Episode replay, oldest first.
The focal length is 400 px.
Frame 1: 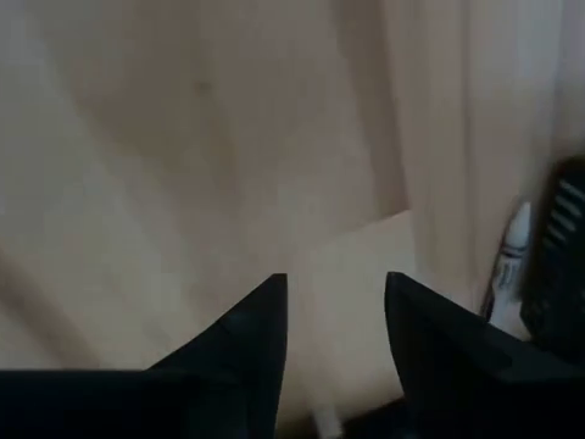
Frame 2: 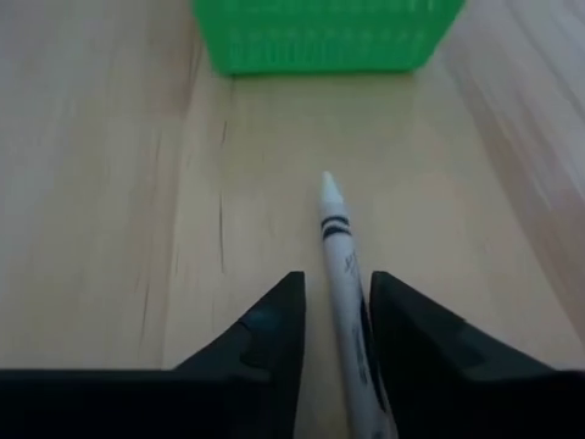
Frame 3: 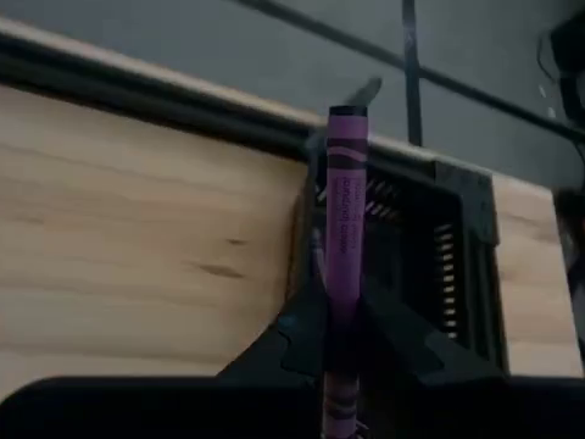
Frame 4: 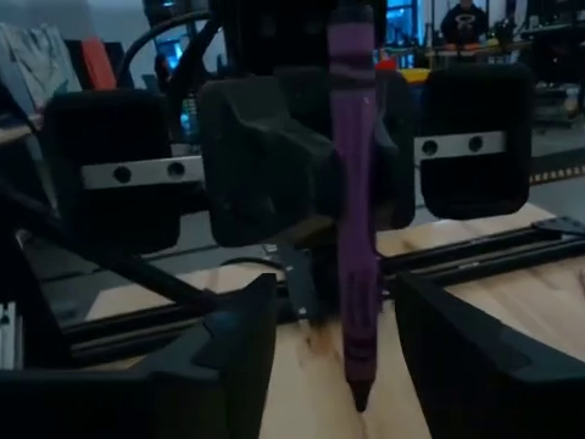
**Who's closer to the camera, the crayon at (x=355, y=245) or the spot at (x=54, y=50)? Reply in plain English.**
Weighing the crayon at (x=355, y=245) against the spot at (x=54, y=50) for camera distance, the nearer is the crayon at (x=355, y=245).

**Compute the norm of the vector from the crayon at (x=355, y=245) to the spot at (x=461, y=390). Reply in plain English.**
The actual distance between the crayon at (x=355, y=245) and the spot at (x=461, y=390) is close to 37 millimeters.

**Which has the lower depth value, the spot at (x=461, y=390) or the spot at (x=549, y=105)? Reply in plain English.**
Between the spot at (x=461, y=390) and the spot at (x=549, y=105), the one more in the foreground is the spot at (x=461, y=390).

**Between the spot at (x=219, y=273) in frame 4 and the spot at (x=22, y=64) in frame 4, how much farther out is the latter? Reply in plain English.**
Subtracting the depth of the spot at (x=219, y=273) in frame 4 from that of the spot at (x=22, y=64) in frame 4 gives 3018 millimeters.

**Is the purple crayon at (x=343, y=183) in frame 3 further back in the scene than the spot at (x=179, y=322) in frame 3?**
No.

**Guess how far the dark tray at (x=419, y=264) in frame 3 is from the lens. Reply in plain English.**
The dark tray at (x=419, y=264) in frame 3 lies at roughly 266 millimeters from the camera.

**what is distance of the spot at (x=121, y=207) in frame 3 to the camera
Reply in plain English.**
The camera is separated from the spot at (x=121, y=207) in frame 3 by 227 millimeters.

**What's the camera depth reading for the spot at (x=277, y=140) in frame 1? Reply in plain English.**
As far as I can tell, the spot at (x=277, y=140) in frame 1 is 127 millimeters from the camera.

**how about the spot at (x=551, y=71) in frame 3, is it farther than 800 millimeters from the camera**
Yes.

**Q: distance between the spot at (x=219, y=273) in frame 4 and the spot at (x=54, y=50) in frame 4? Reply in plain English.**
Measured point to point, the spot at (x=219, y=273) in frame 4 and the spot at (x=54, y=50) in frame 4 are 4526 millimeters apart.

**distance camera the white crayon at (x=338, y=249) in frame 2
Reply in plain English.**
The camera sees the white crayon at (x=338, y=249) in frame 2 at a depth of 109 millimeters.

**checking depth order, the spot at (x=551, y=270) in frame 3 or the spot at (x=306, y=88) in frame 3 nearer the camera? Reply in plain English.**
Between the spot at (x=551, y=270) in frame 3 and the spot at (x=306, y=88) in frame 3, the lens is nearest to the spot at (x=551, y=270) in frame 3.

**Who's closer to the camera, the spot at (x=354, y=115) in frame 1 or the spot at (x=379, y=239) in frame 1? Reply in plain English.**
Between the spot at (x=354, y=115) in frame 1 and the spot at (x=379, y=239) in frame 1, the one that comes first in depth is the spot at (x=354, y=115) in frame 1.

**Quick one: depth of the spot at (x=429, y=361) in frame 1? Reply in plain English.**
The distance from the camera to the spot at (x=429, y=361) in frame 1 comes out to 77 millimeters.

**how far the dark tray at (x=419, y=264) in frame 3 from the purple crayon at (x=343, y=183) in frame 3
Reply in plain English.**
Measured point to point, the dark tray at (x=419, y=264) in frame 3 and the purple crayon at (x=343, y=183) in frame 3 are 200 millimeters apart.

